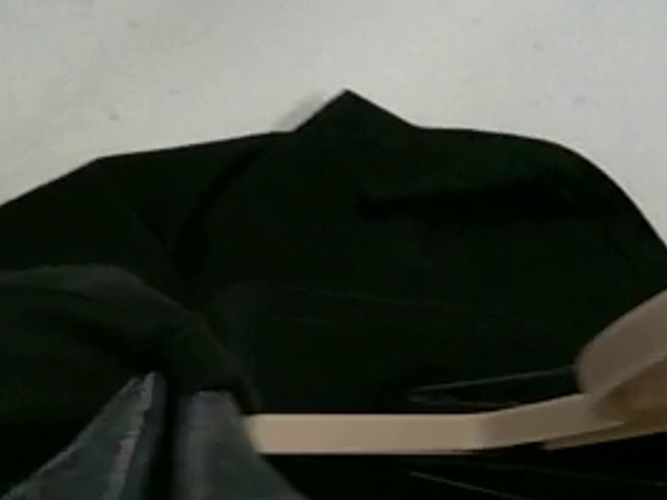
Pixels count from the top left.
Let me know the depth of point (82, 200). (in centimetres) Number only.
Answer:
43.9
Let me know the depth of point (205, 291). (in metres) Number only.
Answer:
0.452
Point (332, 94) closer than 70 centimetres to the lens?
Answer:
Yes.
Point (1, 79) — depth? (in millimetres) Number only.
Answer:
442
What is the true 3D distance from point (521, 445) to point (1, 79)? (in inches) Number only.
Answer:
13.1
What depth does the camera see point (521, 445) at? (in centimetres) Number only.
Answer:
19.2
